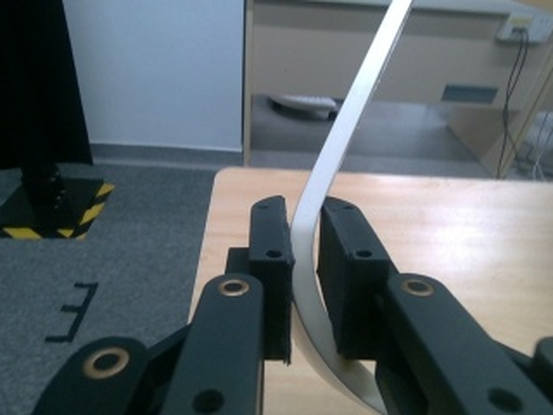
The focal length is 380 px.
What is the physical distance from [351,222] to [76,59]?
5.081 feet

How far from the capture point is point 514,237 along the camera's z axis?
426mm

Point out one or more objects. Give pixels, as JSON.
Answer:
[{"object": "white band", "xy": [325, 182]}]

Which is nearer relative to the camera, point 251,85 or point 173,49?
point 173,49

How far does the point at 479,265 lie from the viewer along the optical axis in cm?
38.6

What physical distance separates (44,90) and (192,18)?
21.41 inches

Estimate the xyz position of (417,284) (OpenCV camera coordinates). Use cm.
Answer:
(2.8, 1.5, 7.5)

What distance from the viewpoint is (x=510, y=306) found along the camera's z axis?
1.131 ft

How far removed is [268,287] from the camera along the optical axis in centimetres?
7.9

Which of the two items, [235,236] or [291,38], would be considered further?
[291,38]

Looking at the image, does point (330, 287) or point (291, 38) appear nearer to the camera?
point (330, 287)

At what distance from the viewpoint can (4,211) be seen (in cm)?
125.2

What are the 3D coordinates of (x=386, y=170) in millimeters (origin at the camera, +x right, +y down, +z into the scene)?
(485, -165, 1684)

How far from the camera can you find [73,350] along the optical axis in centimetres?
90.7

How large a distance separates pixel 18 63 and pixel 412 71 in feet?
4.297

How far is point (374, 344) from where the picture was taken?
83 millimetres

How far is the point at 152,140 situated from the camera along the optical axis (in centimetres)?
155.0

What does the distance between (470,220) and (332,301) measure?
41.9 cm
